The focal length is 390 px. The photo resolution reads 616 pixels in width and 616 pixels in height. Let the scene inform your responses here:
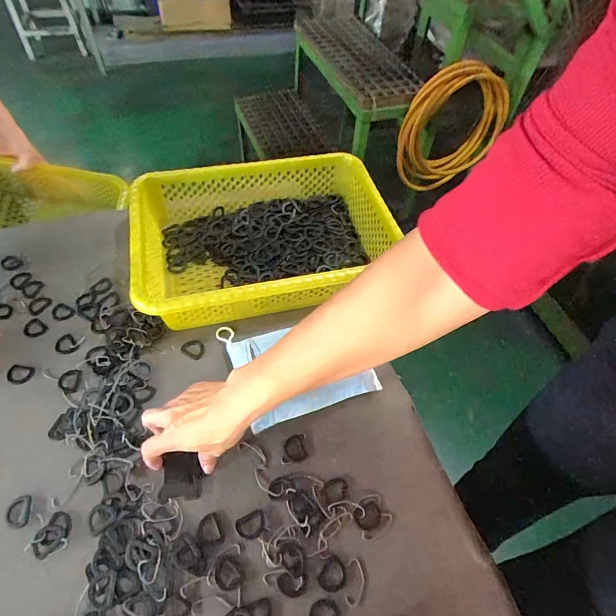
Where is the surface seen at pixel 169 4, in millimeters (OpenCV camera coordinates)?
(-740, -1626, 2086)

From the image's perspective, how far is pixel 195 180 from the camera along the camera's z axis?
23.47 inches

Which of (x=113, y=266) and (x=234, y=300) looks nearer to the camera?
(x=234, y=300)

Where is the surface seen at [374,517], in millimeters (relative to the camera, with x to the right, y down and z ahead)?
(69, 218, 405)

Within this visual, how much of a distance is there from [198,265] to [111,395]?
22.3 centimetres

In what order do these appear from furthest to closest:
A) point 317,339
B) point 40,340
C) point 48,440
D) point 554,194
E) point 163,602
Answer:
point 40,340 > point 48,440 > point 163,602 > point 317,339 > point 554,194

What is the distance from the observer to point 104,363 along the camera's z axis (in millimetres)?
484

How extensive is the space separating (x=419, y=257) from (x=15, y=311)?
536mm

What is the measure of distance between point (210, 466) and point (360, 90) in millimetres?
1169

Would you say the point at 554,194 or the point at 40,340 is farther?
the point at 40,340

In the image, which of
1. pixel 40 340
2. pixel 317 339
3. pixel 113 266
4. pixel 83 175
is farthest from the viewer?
pixel 83 175

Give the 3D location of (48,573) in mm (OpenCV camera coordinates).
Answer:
(-242, 247, 362)

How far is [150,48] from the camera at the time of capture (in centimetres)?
236.0

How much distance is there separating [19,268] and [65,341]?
15.9cm

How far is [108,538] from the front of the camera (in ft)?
1.247

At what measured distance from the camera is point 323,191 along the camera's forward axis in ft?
2.214

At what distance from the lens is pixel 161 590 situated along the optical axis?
1.175ft

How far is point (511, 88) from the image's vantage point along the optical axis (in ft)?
4.072

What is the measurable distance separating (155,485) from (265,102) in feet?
4.744

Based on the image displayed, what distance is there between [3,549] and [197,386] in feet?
0.768

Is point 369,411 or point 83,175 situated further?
point 83,175

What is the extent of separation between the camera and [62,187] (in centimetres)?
76.5

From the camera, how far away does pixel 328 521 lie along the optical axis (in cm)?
39.9
